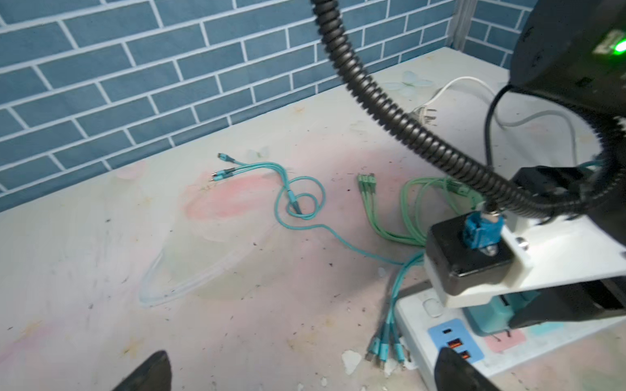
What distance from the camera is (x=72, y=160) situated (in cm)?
47.3

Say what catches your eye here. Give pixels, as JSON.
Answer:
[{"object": "teal cable", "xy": [300, 208]}]

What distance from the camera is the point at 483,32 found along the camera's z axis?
2.359ft

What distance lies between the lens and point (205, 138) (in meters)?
0.531

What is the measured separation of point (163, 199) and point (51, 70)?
23.8cm

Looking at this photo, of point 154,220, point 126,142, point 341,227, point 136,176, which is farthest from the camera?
point 126,142

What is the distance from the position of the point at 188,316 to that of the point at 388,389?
22.0cm

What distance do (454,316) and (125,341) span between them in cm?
34.0

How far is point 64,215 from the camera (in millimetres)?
415

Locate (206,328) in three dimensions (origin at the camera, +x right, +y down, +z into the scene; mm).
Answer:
(-118, 136, 289)

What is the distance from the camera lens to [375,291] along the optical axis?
308mm

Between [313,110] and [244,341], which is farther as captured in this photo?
[313,110]

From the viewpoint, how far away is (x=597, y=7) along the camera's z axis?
8.5cm

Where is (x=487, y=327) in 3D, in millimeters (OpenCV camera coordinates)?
(140, 100, 224)

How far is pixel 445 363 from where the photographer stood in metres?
0.085

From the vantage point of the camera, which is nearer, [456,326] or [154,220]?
[456,326]

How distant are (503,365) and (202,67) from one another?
22.55 inches

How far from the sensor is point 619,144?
11.1 centimetres
